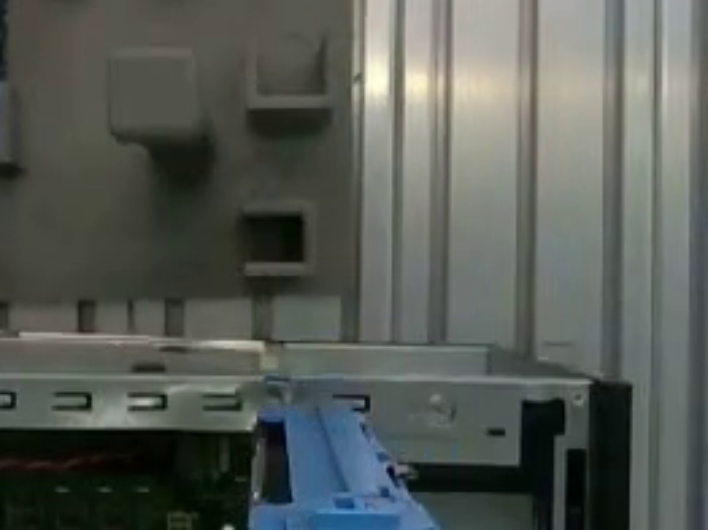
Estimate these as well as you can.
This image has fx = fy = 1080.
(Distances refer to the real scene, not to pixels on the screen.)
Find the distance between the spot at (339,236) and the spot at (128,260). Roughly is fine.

~9 cm

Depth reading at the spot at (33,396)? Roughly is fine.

It's about 31 cm away.

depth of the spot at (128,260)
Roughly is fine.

47 cm.

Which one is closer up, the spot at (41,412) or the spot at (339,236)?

It looks like the spot at (41,412) is nearer.

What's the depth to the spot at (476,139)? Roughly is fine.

Looks like 50 cm.

